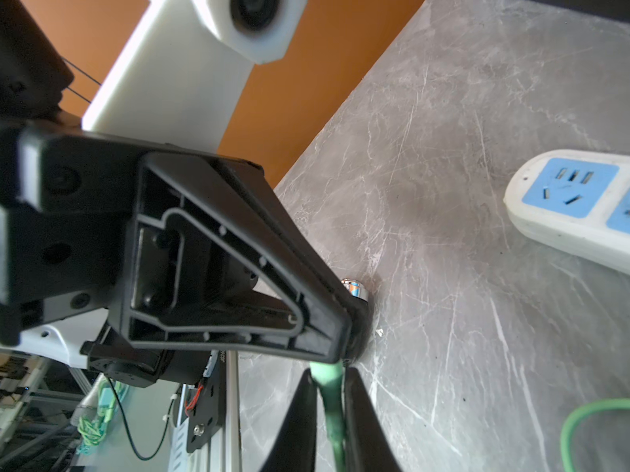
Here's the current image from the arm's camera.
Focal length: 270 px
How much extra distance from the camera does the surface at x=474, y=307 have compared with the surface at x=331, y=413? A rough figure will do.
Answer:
~10 centimetres
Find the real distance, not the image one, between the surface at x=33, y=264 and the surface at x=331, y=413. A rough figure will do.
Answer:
~10 centimetres
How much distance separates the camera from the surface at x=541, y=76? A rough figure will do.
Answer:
~22 centimetres
